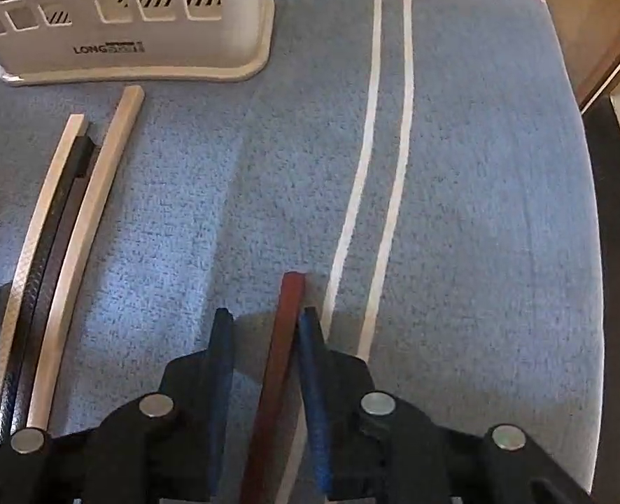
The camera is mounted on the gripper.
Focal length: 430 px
How much distance separates the camera from the red stick located at <268, 426> (metres)? Answer: 0.116 metres
Now find how far the red stick located at <268, 426> is from the spot at pixel <553, 139>. [metres] Answer: 0.148 metres
Depth reading at the spot at pixel <6, 2> (metres)? Answer: 0.115 metres
